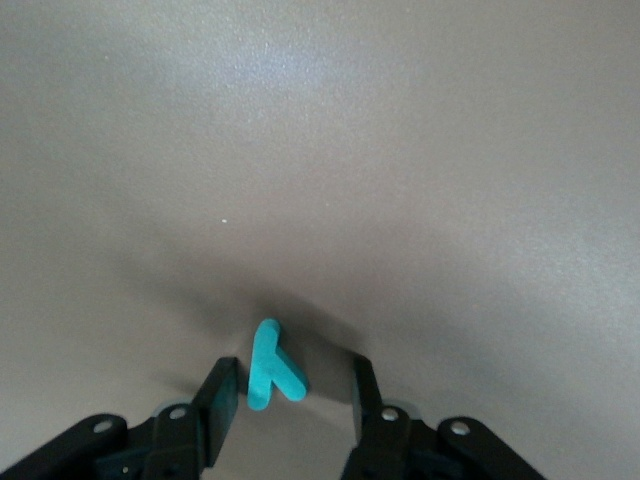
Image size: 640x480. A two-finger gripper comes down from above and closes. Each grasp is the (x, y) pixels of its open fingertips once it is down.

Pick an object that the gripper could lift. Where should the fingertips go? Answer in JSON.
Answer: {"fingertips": [[206, 361], [354, 364]]}

